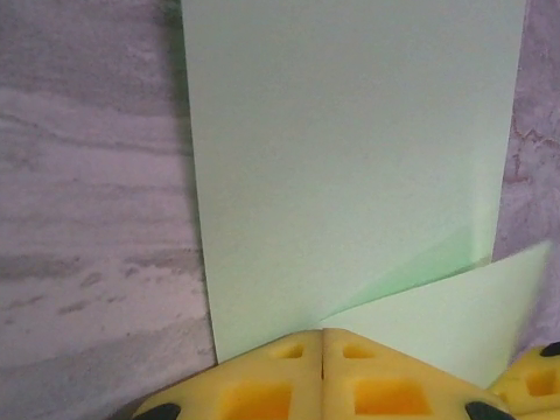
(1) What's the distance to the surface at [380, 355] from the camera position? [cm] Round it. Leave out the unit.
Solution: 8
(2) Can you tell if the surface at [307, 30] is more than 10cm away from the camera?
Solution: No.
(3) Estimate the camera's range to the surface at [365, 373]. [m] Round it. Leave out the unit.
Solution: 0.07
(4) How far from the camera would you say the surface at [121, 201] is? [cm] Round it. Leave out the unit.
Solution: 6
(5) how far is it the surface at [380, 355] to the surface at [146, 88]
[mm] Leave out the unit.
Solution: 56
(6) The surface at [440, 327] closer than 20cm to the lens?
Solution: Yes.
